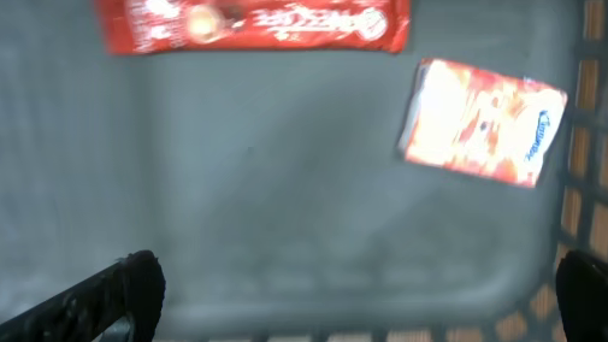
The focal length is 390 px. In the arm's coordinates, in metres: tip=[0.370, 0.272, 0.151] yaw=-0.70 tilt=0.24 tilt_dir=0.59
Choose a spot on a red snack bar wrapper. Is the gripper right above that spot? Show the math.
Red snack bar wrapper: at (155, 19)
Spot straight below the gripper: (347, 140)
Gap right in the picture ≈ -0.099 m
Gap up in the picture ≈ 0.065 m
Picture right, in the arm's axes = (cos(yaw), sin(yaw)) = (cos(-0.70), sin(-0.70)) = (0.765, -0.644)
Picture up, in the arm's axes = (-sin(yaw), cos(yaw)) = (0.644, 0.765)
Move = gap right * picture right + gap up * picture up = -0.099 * (0.765, -0.644) + 0.065 * (0.644, 0.765) = (-0.034, 0.113) m
Target = tip + move = (0.370, 0.272) + (-0.034, 0.113) = (0.336, 0.385) m
Length of the move = sqrt((-0.034)^2 + 0.113^2) = 0.118 m
Lined up (within 0.02 m)? 0.118 >= 0.02, so no
